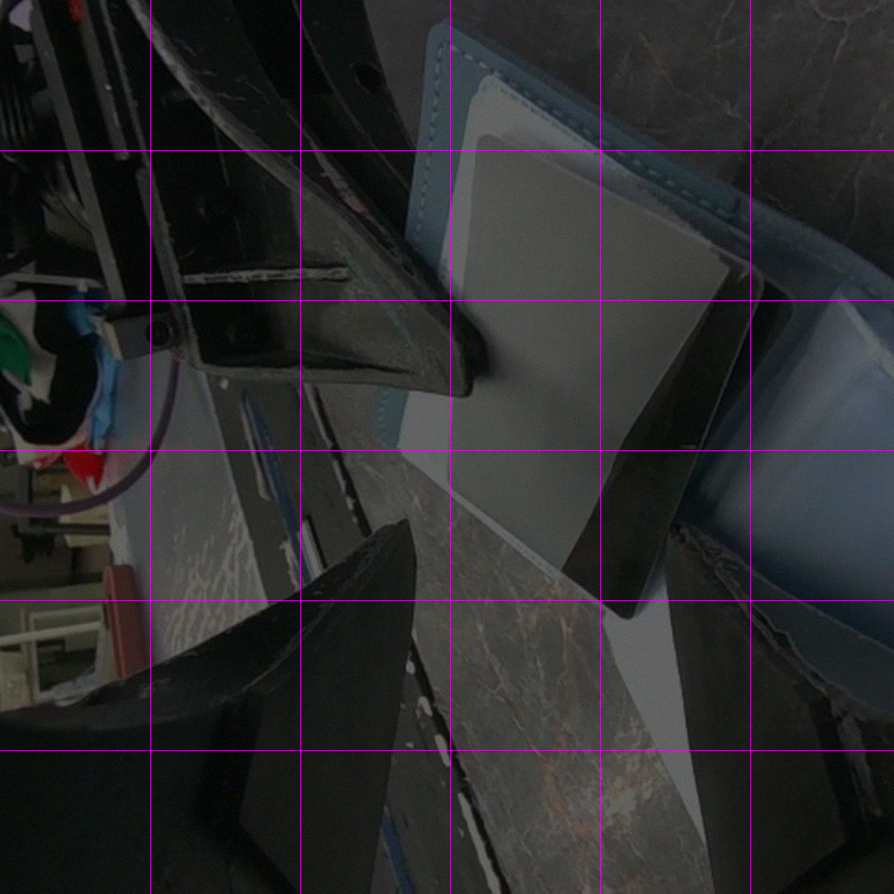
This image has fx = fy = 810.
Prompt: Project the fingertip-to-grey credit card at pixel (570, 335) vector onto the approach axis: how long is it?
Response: 22 millimetres.

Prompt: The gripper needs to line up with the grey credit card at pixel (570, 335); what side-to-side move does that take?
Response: Right: 6 millimetres.

